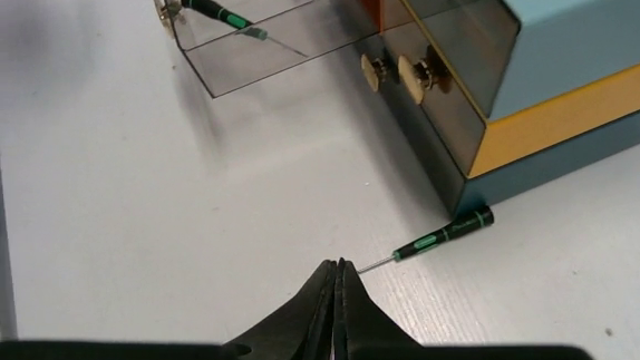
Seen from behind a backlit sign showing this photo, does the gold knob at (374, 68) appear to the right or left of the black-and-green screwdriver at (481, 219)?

right

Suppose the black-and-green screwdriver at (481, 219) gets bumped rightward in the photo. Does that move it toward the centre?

no

